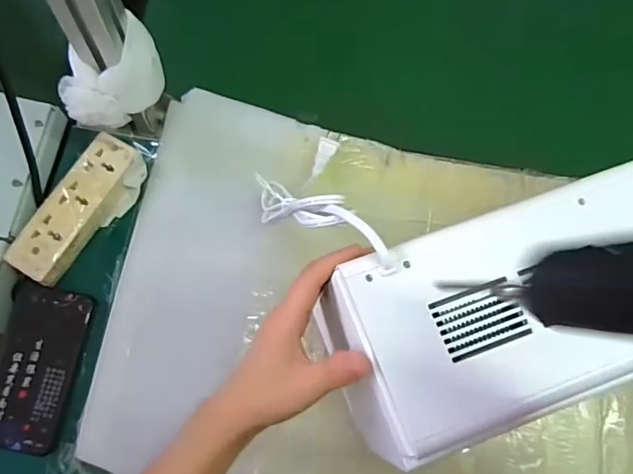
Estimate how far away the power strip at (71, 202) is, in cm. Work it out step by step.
Opposite edges: (133, 146), (27, 278)
True size: about 17.9 cm
Apparent size = sqrt((133 - 27)^2 + (278 - 146)^2) = 169 px
Focal length: about 490 px
Distance = focal length * true size / apparent size = 490 * 17.9 / 169 = 51.9 cm
